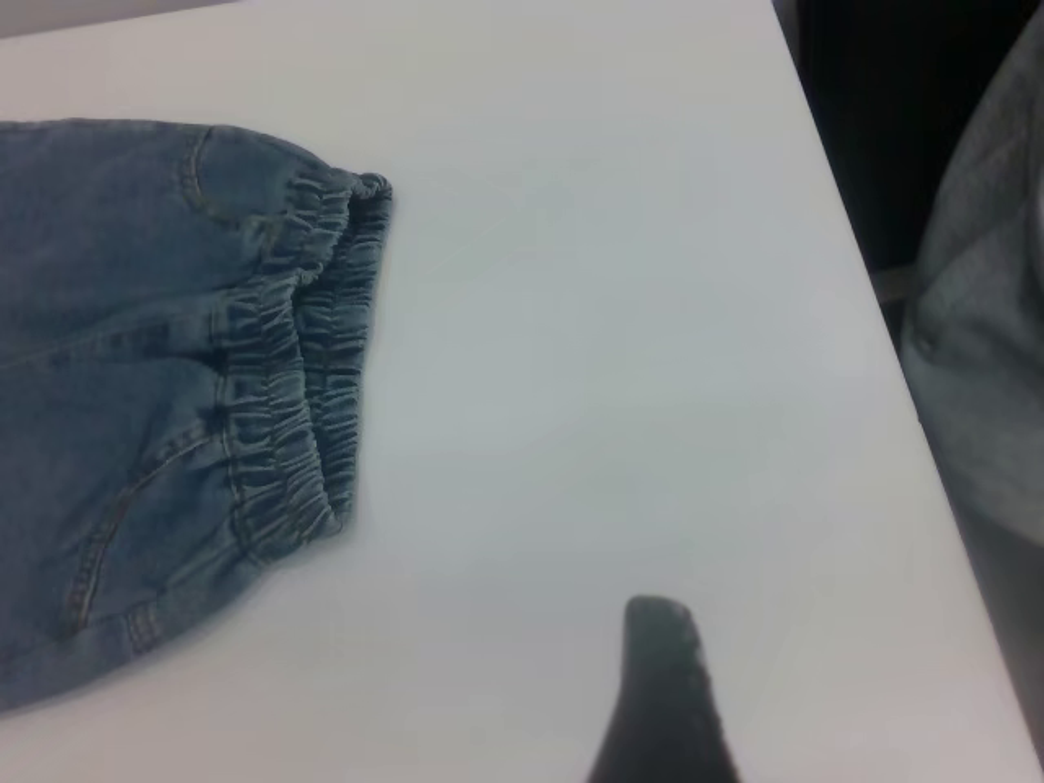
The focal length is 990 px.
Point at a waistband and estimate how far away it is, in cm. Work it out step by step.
Position in the image: (302, 376)
Opposite edges: (227, 353), (362, 371)
Span in pixels = sqrt((362 - 227)**2 + (371 - 353)**2) = 136 px
Physical span ~ 6.9 cm
Depth = focal length * physical span / span in pixels = 990 * 6.9 / 136 = 50.2 cm
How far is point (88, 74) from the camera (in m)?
0.659
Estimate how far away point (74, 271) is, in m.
0.552
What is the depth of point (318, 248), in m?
0.536
